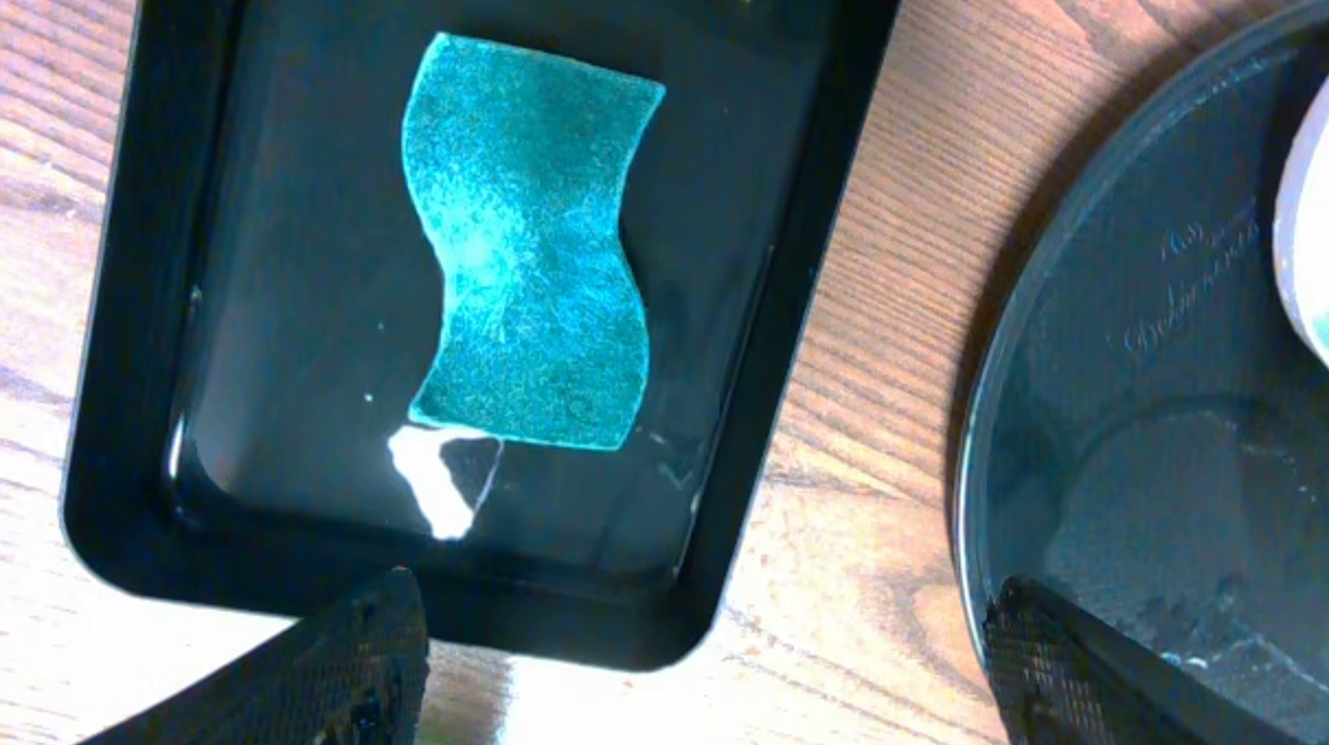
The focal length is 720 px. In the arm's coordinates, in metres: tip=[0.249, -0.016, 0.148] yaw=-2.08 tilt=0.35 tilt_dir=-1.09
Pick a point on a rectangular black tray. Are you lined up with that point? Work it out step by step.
Rectangular black tray: pixel (266, 329)
Spot straight below the gripper: (623, 399)
Error right in the image ≈ -0.110 m
Error up in the image ≈ 0.020 m
Image right, in the arm's axes = (cos(yaw), sin(yaw)) = (cos(-2.08), sin(-2.08)) = (-0.487, -0.873)
Image up, in the arm's axes = (-sin(yaw), cos(yaw)) = (0.873, -0.487)
Move = error right × image right + error up × image up = -0.110 × (-0.487, -0.873) + 0.020 × (0.873, -0.487) = (0.071, 0.086) m
New position = tip + move = (0.249, -0.016) + (0.071, 0.086) = (0.320, 0.070) m
Distance to move = √(0.071² + 0.086²) = 0.112 m
Lined up (within 0.02 m)? 0.112 ≥ 0.02, so no
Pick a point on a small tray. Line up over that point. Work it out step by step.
Small tray: pixel (1180, 480)
Spot straight below the gripper: (623, 399)
Error right in the image ≈ 0.232 m
Error up in the image ≈ -0.048 m
Image right, in the arm's axes = (cos(yaw), sin(yaw)) = (cos(-2.08), sin(-2.08)) = (-0.487, -0.873)
Image up, in the arm's axes = (-sin(yaw), cos(yaw)) = (0.873, -0.487)
Move = error right × image right + error up × image up = 0.232 × (-0.487, -0.873) + (-0.048) × (0.873, -0.487) = (-0.155, -0.179) m
New position = tip + move = (0.249, -0.016) + (-0.155, -0.179) = (0.094, -0.195) m
Distance to move = √((-0.155)² + (-0.179)²) = 0.237 m
Lined up before moving (within 0.02 m)? 0.237 ≥ 0.02, so no
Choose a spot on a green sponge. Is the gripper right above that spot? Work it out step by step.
Green sponge: pixel (523, 119)
Spot straight below the gripper: (623, 399)
Error right in the image ≈ -0.027 m
Error up in the image ≈ 0.082 m
Image right, in the arm's axes = (cos(yaw), sin(yaw)) = (cos(-2.08), sin(-2.08)) = (-0.487, -0.873)
Image up, in the arm's axes = (-sin(yaw), cos(yaw)) = (0.873, -0.487)
Move = error right × image right + error up × image up = -0.027 × (-0.487, -0.873) + 0.082 × (0.873, -0.487) = (0.085, -0.016) m
New position = tip + move = (0.249, -0.016) + (0.085, -0.016) = (0.334, -0.032) m
Distance to move = √(0.085² + (-0.016)²) = 0.086 m
Lined up (within 0.02 m)? 0.086 ≥ 0.02, so no
